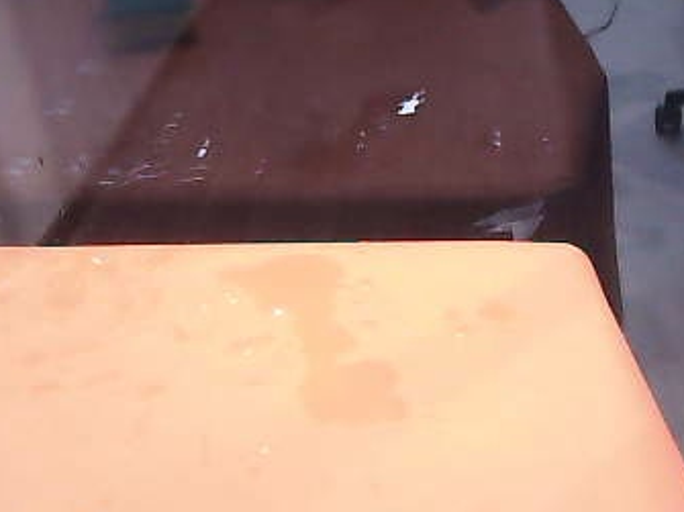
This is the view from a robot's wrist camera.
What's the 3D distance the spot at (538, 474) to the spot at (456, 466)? 0.030 m
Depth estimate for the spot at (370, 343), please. 0.412 m
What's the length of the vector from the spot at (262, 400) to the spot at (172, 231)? 0.164 m
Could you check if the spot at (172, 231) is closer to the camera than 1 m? yes
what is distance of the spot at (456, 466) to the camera 0.349 m
